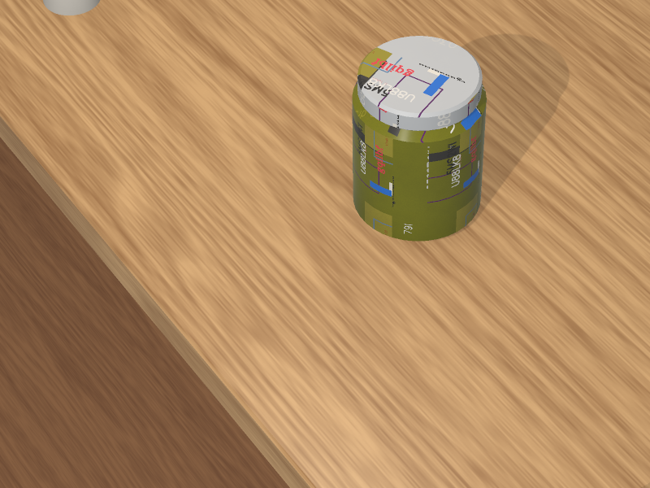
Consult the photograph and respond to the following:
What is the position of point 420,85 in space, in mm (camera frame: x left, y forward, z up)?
(-61, 1214, 100)

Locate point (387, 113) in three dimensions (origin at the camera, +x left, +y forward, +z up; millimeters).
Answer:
(-39, 1202, 82)

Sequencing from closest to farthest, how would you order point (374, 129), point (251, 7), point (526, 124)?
point (374, 129) < point (526, 124) < point (251, 7)

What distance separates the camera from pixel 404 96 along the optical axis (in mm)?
1208

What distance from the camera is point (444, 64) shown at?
4.031ft

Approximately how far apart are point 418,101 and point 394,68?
0.035 meters

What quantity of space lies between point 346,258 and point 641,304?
19.5cm

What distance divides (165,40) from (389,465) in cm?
43.3

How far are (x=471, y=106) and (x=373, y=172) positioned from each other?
0.080m

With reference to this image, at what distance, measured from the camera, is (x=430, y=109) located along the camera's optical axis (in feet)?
3.932

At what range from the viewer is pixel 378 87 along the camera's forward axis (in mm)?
1214

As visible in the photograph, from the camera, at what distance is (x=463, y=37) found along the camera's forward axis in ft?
4.683

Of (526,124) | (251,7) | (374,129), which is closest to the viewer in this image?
(374,129)

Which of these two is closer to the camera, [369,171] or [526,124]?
[369,171]

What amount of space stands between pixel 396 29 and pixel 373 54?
0.203 m

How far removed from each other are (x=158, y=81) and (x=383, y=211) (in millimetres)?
232

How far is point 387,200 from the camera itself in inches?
49.24

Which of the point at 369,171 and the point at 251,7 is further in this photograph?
the point at 251,7

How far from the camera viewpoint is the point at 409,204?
4.089 feet

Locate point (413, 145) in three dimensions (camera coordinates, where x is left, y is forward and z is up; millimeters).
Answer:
(-56, 1209, 62)

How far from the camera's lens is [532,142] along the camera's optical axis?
4.411 ft

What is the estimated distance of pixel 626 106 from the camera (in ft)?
4.495
